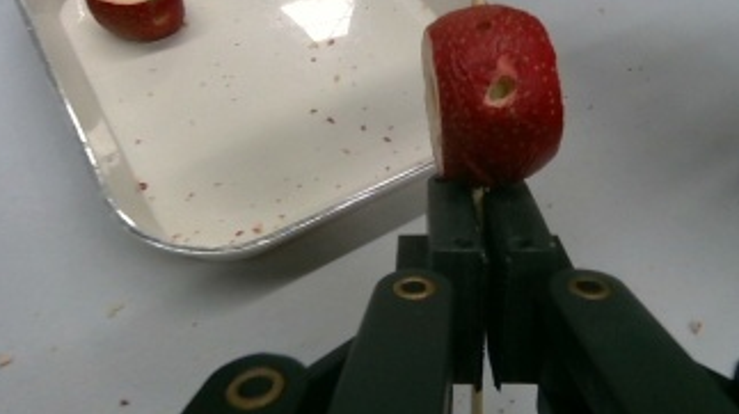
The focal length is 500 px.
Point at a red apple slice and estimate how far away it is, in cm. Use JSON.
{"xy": [497, 110], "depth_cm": 7.3}
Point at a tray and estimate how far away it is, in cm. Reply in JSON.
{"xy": [220, 234], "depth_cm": 13.8}
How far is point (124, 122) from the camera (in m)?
0.154
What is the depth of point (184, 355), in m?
0.120
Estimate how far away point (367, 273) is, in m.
0.142
